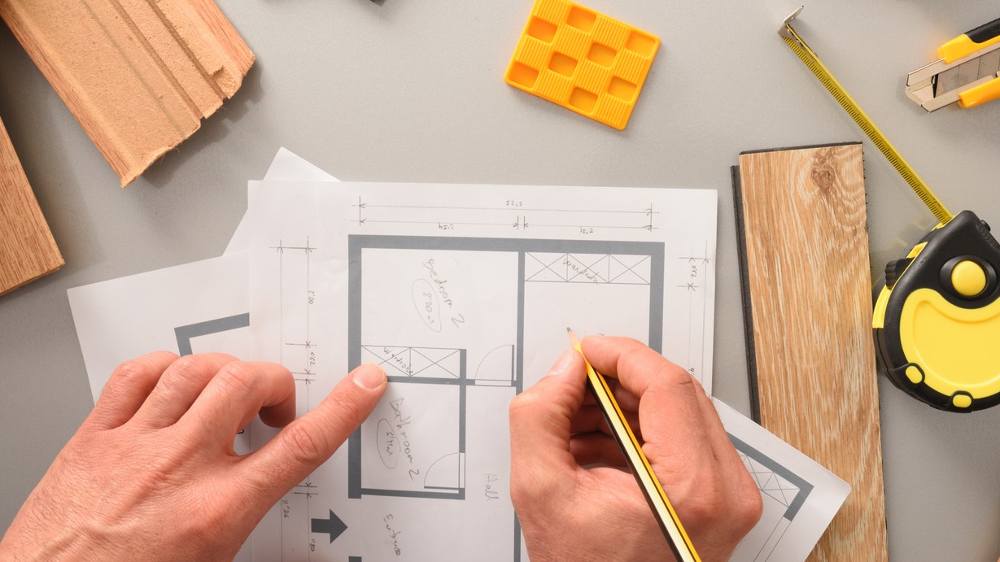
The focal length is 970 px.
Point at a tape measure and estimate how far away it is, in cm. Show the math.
Pixel: (964, 284)
Endpoints: (799, 9), (993, 406)
Size in the image = sqrt((993 - 799)**2 + (406 - 9)**2) = 442 px
Real size ~ 23.9 cm
Distance = focal length * real size / size in the image = 970 * 23.9 / 442 = 52.5 cm
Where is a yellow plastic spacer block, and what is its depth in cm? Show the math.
Pixel: (582, 60)
Endpoints: (521, 34), (643, 85)
Size in the image = sqrt((643 - 521)**2 + (85 - 34)**2) = 132 px
Real size ~ 7.6 cm
Distance = focal length * real size / size in the image = 970 * 7.6 / 132 = 55.8 cm
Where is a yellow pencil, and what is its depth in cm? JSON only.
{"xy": [665, 513], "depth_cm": 40.6}
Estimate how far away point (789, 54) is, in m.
0.561
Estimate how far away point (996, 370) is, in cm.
52.9
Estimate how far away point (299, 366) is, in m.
0.575
